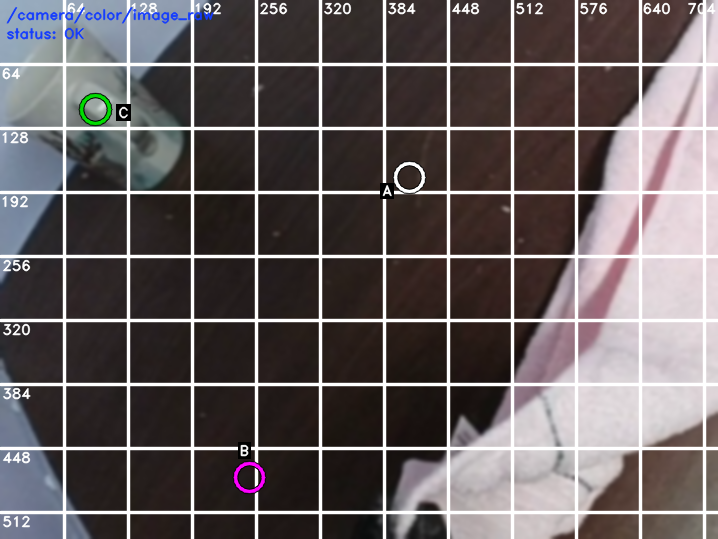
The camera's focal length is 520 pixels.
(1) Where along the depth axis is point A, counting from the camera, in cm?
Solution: Depth: 32.3 cm.
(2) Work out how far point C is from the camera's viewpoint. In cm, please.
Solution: It's 30.3 cm away.
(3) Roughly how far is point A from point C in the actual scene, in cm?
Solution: Approximately 21.1 cm.
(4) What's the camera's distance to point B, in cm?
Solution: Depth: 29.7 cm.
